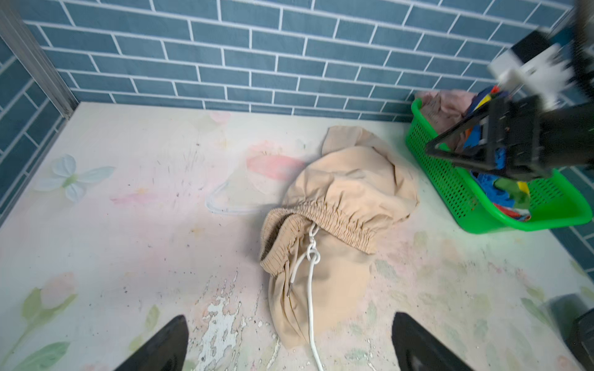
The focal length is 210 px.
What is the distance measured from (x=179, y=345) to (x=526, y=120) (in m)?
0.334

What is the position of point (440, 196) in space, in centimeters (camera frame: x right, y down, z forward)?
(37.6, -1.2, 51.7)

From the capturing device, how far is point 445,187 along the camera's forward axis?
48.2 cm

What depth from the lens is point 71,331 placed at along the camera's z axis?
0.268 meters

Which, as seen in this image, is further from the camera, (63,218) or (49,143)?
(49,143)

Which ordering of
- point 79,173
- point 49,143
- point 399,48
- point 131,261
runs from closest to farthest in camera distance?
point 131,261
point 79,173
point 49,143
point 399,48

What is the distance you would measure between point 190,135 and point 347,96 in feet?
1.447

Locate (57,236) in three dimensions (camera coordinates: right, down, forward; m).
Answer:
(-0.363, 0.049, 0.325)

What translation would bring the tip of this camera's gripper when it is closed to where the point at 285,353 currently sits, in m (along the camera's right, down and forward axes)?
(-0.005, 0.150, 0.202)

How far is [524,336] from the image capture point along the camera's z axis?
0.369 m

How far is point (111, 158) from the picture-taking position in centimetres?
41.6

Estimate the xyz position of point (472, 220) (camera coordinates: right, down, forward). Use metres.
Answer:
(0.384, 0.036, 0.436)

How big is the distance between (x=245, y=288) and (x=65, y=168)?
1.313ft

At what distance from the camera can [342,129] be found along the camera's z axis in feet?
1.896

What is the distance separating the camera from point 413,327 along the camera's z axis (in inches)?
3.09

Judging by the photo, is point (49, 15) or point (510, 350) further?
point (49, 15)

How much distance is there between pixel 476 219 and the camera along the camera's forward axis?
1.405ft

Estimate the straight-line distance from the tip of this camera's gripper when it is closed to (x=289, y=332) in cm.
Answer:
23.3

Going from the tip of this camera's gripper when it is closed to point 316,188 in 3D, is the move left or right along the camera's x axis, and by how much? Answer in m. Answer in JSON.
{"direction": "right", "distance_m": 0.048}

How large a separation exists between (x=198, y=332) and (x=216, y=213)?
17.9 centimetres

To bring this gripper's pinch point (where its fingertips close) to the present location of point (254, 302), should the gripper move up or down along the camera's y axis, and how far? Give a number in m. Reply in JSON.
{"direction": "down", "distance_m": 0.095}

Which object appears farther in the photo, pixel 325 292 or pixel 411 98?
pixel 411 98

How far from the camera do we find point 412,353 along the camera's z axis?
0.250 ft

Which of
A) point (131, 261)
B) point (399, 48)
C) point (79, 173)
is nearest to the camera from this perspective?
point (131, 261)

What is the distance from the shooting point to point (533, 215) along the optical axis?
0.466m

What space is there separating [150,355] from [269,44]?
1.839 ft

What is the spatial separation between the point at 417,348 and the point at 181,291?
0.327 metres
